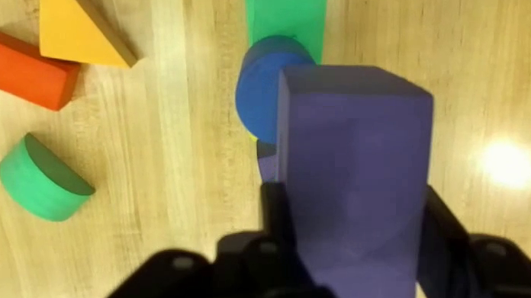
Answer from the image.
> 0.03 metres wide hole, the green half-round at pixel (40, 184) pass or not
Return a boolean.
false
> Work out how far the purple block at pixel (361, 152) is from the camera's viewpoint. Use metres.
Somewhere near 0.151 metres.
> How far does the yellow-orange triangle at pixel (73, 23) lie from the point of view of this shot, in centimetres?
Roughly 43.8 centimetres from the viewpoint.
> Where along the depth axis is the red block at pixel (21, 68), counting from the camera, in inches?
I'd estimate 17.5 inches.
